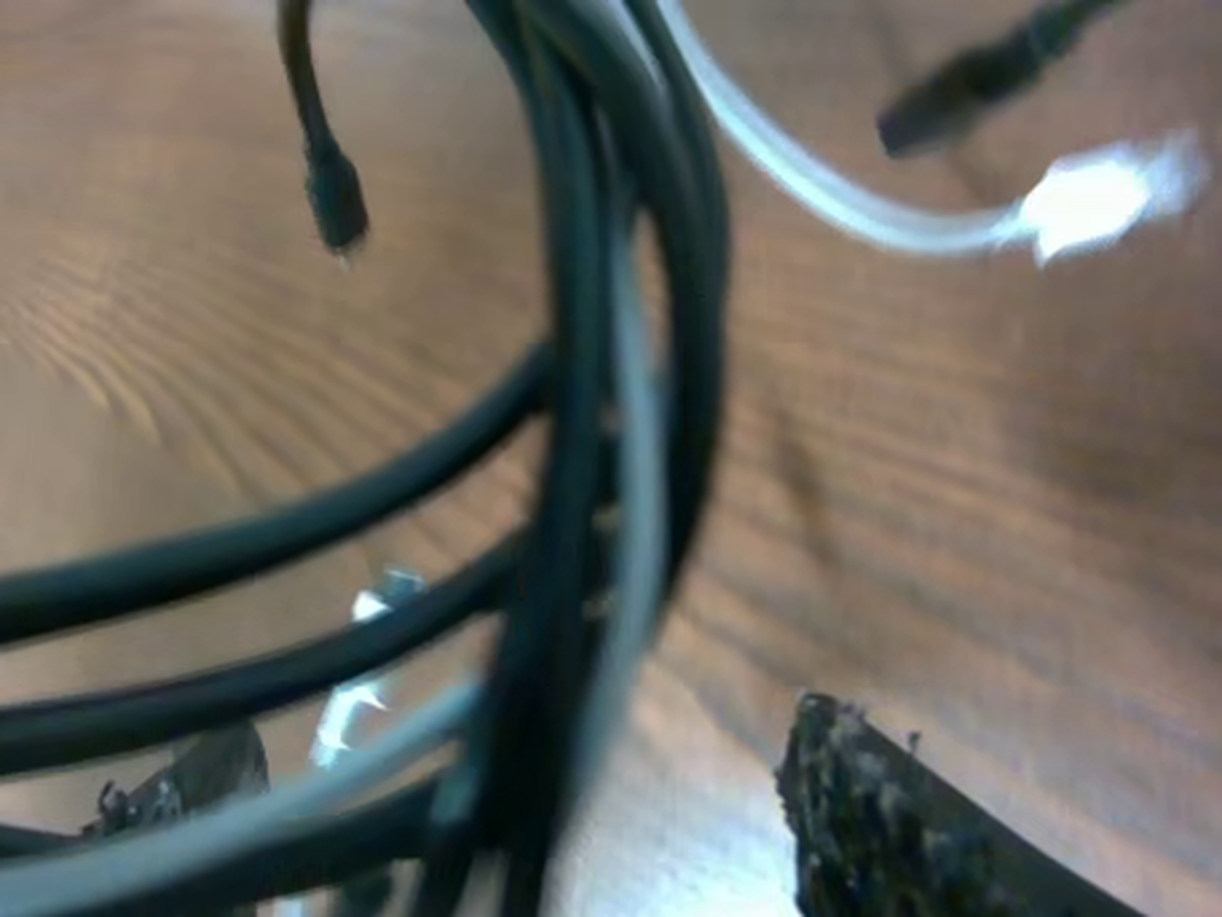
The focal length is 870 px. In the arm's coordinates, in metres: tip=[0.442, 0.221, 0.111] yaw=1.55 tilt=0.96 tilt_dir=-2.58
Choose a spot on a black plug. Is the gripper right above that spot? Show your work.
Black plug: at (336, 189)
Where the gripper would land: (852, 789)
Error right in the image ~ -0.173 m
Error up in the image ~ 0.222 m
Image right, in the arm's axes = (cos(yaw), sin(yaw)) = (cos(1.55), sin(1.55)) = (0.021, 1.000)
Image up, in the arm's axes = (-sin(yaw), cos(yaw)) = (-1.000, 0.021)
Move = error right * image right + error up * image up = -0.173 * (0.021, 1.000) + 0.222 * (-1.000, 0.021) = (-0.226, -0.168) m
Goal = tip + move = (0.442, 0.221) + (-0.226, -0.168) = (0.216, 0.053) m
Length of the move = sqrt((-0.226)**2 + (-0.168)**2) = 0.282 m
Lined up (within 0.02 m)? 0.282 >= 0.02, so no
